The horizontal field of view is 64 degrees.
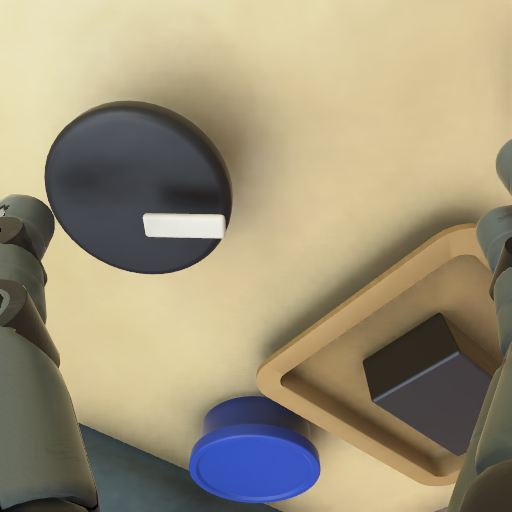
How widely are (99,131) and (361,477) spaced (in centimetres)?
35.9

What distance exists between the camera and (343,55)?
0.168 meters

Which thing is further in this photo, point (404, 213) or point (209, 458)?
point (209, 458)

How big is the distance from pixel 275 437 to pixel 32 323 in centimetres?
22.1

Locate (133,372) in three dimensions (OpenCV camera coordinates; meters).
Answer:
(-0.086, 0.081, 0.287)

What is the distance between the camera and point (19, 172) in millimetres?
201

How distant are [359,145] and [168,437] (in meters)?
0.272

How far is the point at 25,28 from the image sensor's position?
0.165 metres

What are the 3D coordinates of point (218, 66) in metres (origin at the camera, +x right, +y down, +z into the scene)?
(-0.016, -0.079, 0.171)

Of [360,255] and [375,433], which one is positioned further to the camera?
[375,433]

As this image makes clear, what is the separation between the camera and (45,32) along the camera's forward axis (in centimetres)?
16.5

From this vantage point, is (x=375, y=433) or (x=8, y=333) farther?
(x=375, y=433)

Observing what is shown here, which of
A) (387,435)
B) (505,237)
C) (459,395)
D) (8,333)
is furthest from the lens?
(387,435)

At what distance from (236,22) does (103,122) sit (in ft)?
0.228

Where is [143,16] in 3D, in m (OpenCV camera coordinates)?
(-0.044, -0.094, 0.161)

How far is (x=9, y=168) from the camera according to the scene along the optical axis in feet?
0.655

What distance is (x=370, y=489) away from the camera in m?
0.376

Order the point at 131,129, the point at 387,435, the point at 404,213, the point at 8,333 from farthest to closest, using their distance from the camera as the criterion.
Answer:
the point at 387,435 > the point at 404,213 > the point at 131,129 > the point at 8,333

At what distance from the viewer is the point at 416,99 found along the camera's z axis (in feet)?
0.582

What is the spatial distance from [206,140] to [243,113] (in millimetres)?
46

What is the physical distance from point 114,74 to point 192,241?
0.263 feet

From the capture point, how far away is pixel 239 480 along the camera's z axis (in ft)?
0.999

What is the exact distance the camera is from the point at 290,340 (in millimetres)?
265
